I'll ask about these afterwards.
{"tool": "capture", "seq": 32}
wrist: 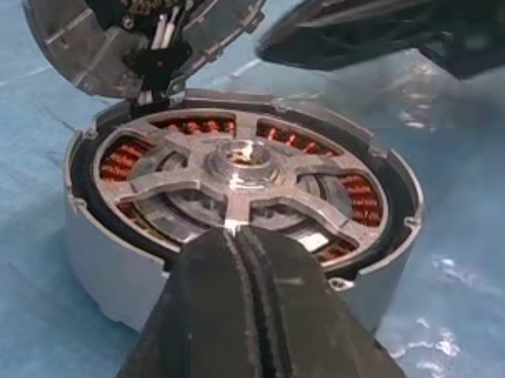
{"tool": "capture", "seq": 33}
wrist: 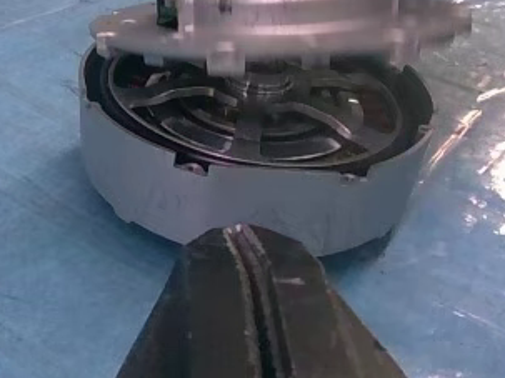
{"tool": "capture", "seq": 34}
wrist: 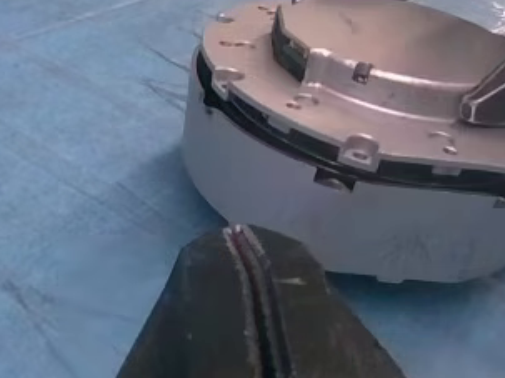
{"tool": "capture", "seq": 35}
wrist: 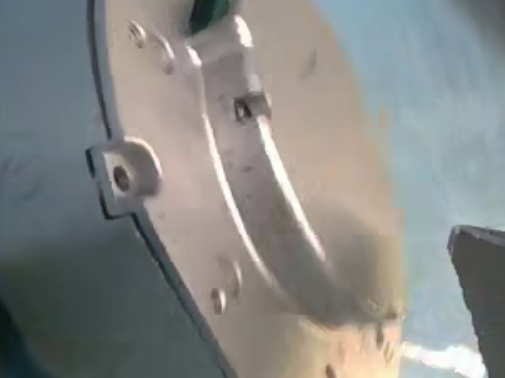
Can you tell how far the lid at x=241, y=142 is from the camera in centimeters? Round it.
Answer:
9 cm
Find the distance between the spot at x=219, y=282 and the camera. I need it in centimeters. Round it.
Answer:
8 cm
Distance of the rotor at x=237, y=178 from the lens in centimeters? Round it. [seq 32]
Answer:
17 cm
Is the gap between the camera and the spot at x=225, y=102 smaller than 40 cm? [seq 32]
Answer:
Yes
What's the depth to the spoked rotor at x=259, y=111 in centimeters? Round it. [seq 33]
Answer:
17 cm
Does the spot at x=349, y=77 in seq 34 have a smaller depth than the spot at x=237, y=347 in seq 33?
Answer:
No
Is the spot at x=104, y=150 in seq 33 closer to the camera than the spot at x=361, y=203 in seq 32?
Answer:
Yes
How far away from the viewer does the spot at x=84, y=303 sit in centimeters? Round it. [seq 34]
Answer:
14 cm
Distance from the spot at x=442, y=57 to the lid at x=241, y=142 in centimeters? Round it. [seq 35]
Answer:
29 cm
